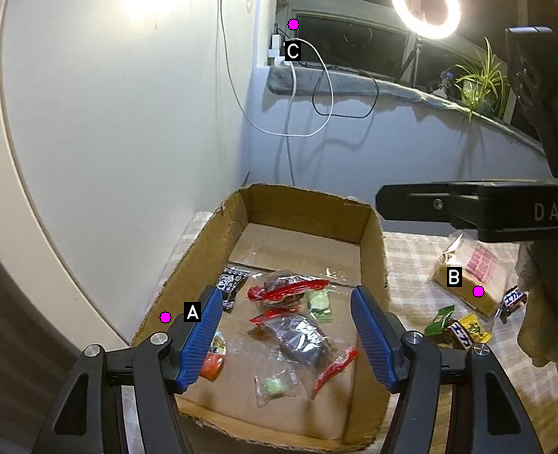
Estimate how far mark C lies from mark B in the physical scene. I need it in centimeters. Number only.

139.7

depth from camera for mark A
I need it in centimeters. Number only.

17.2

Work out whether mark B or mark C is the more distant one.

mark C

